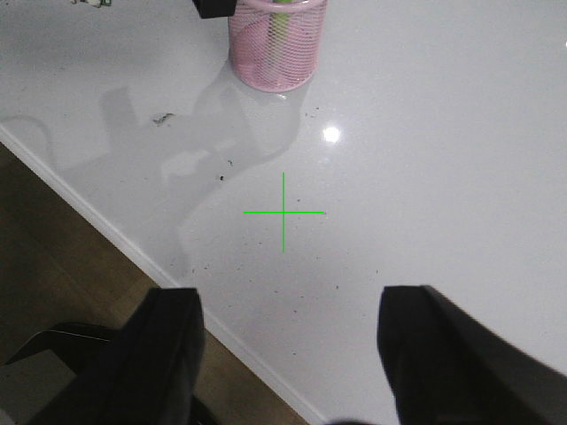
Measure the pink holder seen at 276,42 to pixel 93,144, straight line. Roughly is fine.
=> 17 centimeters
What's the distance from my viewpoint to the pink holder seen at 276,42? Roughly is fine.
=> 33 centimeters
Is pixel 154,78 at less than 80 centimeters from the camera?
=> yes
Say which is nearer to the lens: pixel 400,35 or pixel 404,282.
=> pixel 404,282
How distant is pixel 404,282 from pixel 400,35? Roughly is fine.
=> 24 centimeters
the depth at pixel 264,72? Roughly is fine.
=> 37 centimeters
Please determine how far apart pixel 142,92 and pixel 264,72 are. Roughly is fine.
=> 11 centimeters
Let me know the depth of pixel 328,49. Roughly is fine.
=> 42 centimeters
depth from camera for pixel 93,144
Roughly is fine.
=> 36 centimeters
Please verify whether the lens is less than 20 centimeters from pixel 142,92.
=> no
